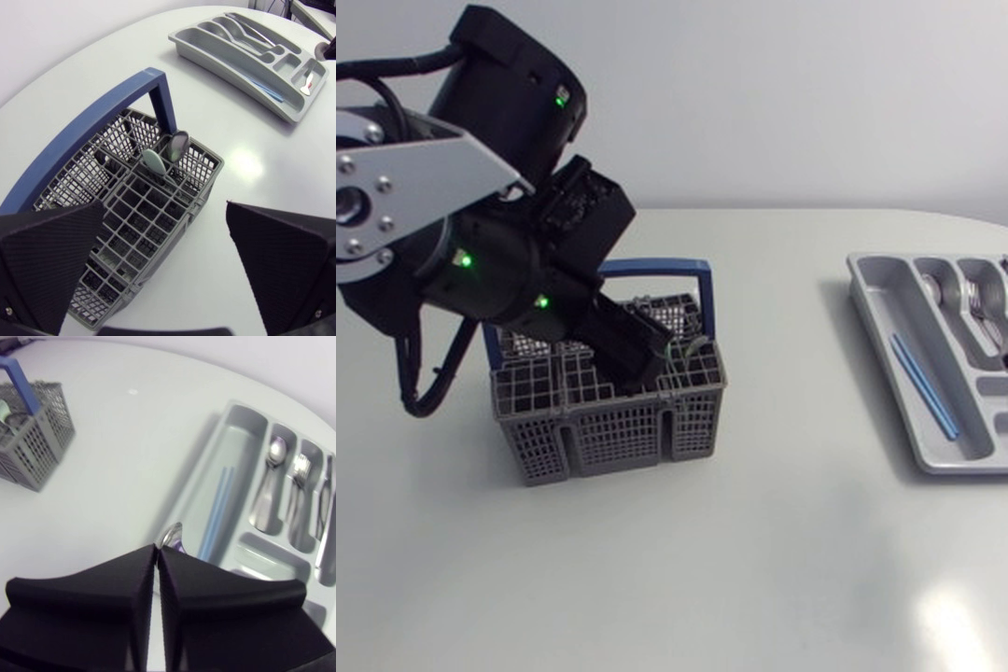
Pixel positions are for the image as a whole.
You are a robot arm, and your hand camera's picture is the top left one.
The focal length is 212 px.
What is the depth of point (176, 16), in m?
0.646
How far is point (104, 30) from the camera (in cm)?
60.0
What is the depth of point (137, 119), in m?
0.258
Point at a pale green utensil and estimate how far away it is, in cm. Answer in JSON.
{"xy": [153, 160], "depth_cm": 19.4}
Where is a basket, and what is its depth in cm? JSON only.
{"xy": [144, 219], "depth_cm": 19.0}
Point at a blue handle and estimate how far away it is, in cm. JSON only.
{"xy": [90, 131], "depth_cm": 12.4}
